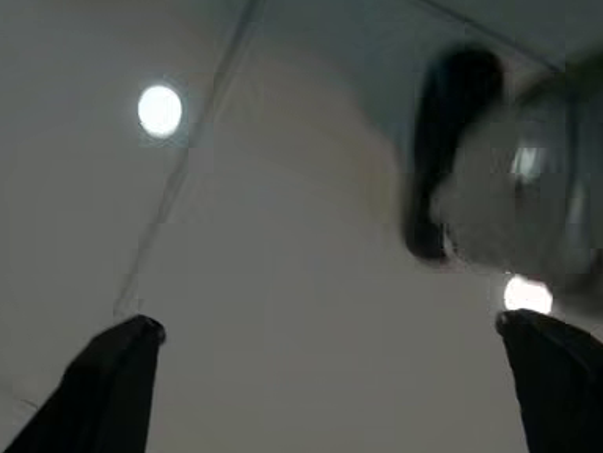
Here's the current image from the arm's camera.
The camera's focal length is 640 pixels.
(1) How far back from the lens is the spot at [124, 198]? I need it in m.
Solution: The camera is 0.605 m from the spot at [124, 198].
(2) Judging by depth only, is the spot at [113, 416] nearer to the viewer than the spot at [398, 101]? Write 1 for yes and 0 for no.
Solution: 1
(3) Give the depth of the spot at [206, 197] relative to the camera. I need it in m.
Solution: About 0.596 m.
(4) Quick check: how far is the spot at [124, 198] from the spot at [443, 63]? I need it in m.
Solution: Around 0.310 m.
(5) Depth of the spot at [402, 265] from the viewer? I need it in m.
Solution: It's roughly 0.590 m from the lens.
